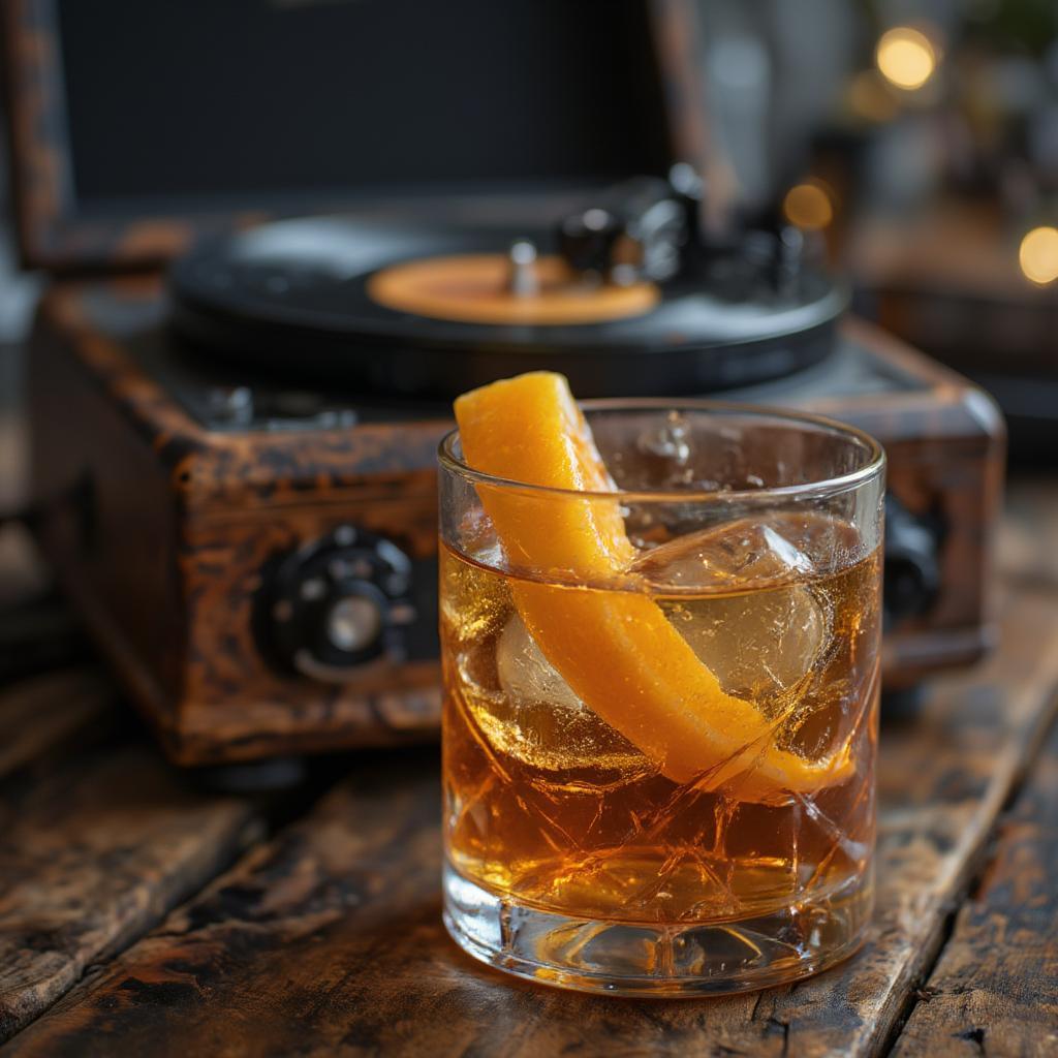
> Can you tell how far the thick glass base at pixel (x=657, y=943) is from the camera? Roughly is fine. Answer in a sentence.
The thick glass base at pixel (x=657, y=943) sits about 47 cm away.
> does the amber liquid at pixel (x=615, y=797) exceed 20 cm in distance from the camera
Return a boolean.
true
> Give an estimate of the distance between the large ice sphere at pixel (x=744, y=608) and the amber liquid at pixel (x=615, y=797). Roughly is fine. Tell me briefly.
Close to 4 cm.
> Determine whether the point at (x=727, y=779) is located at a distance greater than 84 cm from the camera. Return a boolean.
false
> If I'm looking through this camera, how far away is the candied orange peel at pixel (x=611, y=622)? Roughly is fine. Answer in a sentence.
I'd say 45 cm.
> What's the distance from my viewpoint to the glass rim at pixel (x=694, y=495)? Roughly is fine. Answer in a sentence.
The depth is 44 cm.
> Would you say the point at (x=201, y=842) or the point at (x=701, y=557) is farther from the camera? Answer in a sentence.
The point at (x=201, y=842) is more distant.
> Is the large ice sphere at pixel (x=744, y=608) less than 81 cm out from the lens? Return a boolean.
true
